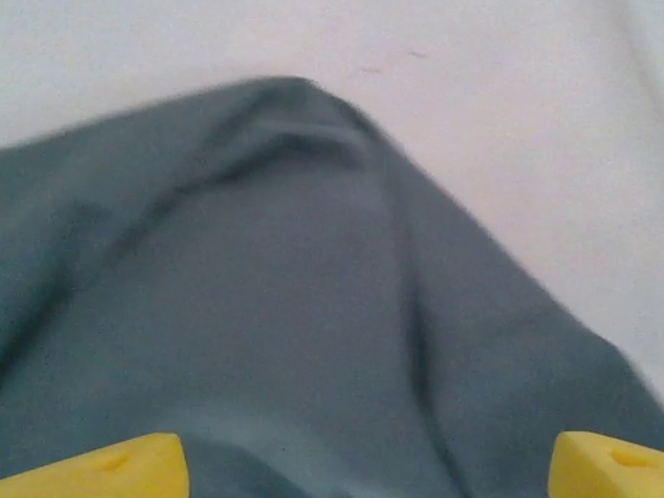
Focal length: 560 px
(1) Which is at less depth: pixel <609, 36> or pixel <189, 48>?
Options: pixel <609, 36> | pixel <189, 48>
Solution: pixel <189, 48>
